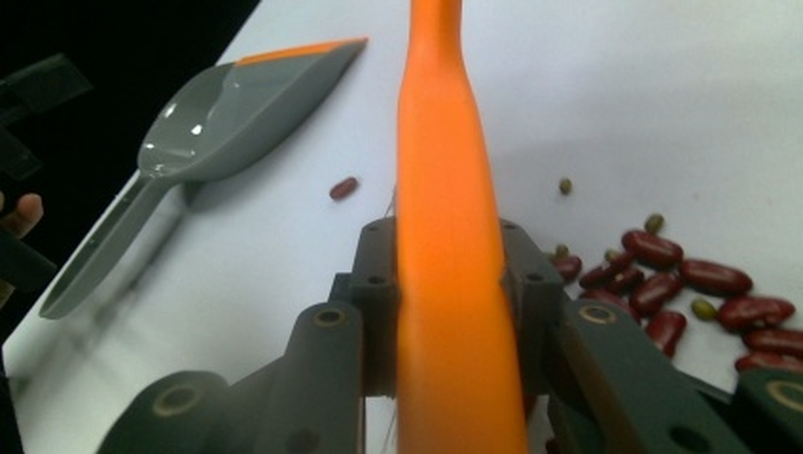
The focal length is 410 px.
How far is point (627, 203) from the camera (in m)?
0.128
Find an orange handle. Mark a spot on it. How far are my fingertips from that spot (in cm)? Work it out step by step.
Where the fingertips would meet: pixel (433, 257), depth ~ 11.2 cm
Orange handle: pixel (459, 384), depth ~ 7.1 cm
Forward = object depth - fingertip depth = 7.1 - 11.2 = -4.1 cm
Right of the fingertips ~ 0.1 cm
Down from the fingertips ~ 1.9 cm
Total distance = sqrt(forward**2 + right**2 + down**2) = sqrt((-4.1)**2 + 0.1**2 + 1.9**2) = 4.5 cm
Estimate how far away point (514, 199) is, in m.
0.151
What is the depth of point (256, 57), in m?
0.363
